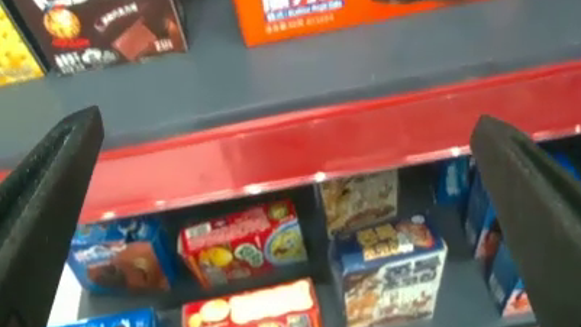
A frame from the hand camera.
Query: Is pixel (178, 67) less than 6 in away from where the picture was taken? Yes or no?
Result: no
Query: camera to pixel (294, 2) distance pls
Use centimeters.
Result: About 28.7 cm from the camera.
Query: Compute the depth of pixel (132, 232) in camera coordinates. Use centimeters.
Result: About 61.3 cm from the camera.
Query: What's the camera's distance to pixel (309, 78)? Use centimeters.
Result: I'd say 27.7 cm.
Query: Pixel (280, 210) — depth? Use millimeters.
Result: About 618 mm.
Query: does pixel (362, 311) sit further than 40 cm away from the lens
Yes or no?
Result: yes
